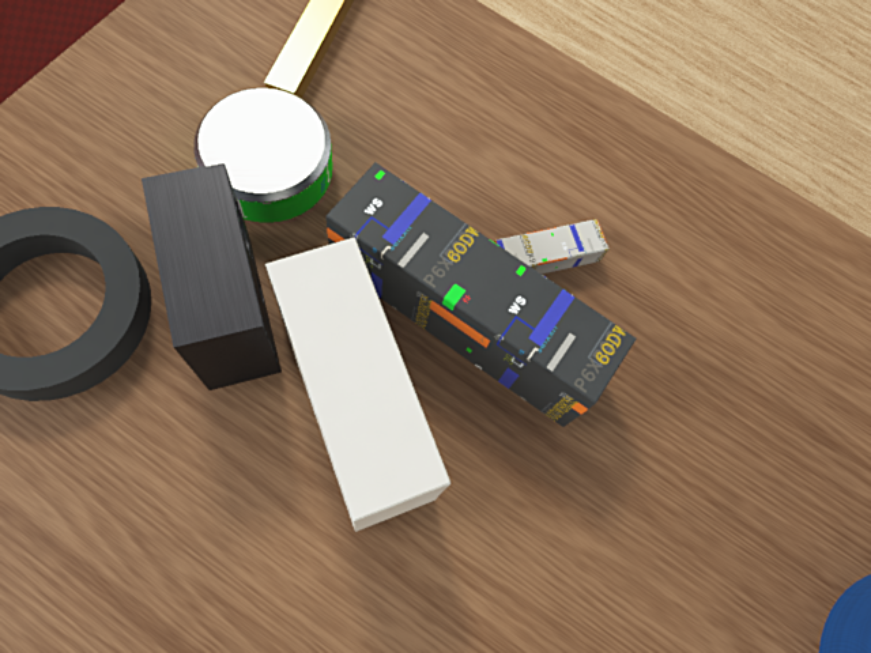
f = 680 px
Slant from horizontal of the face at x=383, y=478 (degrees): 0
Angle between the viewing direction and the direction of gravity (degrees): 21
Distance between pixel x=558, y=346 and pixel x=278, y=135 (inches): 9
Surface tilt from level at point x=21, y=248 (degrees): 90
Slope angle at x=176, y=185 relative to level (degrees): 0
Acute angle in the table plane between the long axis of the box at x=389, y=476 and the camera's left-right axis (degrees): 68
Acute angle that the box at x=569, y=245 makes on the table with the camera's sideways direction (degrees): 15
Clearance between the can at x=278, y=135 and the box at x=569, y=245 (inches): 5
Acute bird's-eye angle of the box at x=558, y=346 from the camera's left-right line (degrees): 35
